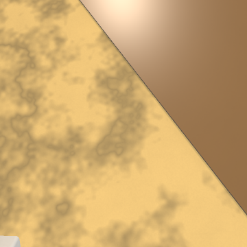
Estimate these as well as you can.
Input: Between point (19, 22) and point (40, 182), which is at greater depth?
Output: point (19, 22)
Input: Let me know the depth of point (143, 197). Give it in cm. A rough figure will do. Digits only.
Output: 20
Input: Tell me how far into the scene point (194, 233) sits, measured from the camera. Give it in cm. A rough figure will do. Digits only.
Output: 18
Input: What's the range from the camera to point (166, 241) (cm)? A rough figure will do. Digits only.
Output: 18
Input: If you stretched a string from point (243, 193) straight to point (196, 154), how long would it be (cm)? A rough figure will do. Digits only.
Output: 3
